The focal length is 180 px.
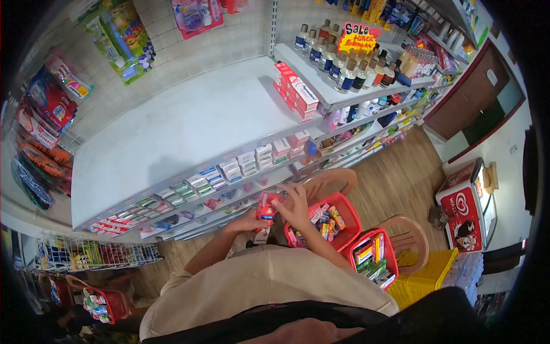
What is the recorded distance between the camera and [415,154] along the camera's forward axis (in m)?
1.701

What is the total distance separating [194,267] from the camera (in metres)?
0.384

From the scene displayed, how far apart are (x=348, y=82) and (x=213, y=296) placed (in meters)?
0.539

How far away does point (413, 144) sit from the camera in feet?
5.925

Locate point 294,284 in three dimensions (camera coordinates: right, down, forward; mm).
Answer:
(44, 181, 239)

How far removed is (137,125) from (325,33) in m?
0.726

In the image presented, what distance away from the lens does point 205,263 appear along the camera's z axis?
40.4 centimetres

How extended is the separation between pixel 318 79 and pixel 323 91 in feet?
0.175

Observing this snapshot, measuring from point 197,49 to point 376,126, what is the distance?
1003 millimetres

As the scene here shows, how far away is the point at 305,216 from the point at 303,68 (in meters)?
0.432

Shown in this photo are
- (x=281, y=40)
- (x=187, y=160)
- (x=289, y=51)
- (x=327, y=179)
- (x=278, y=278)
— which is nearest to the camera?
(x=278, y=278)

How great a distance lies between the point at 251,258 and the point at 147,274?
163.7 cm

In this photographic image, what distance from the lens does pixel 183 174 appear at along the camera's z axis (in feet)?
1.219

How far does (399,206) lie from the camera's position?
4.755 ft

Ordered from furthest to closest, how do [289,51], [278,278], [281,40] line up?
[281,40], [289,51], [278,278]

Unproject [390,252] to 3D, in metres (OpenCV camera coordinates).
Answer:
(0.723, 0.482, 0.766)

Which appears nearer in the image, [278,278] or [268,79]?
[278,278]

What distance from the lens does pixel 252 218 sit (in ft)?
1.678

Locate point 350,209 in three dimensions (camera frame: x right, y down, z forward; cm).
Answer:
(45.3, 21.2, 87.1)

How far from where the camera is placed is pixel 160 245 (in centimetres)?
129.0

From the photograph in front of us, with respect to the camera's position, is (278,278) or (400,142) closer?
(278,278)

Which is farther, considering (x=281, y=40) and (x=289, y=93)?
(x=281, y=40)

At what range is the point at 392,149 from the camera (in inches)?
67.56
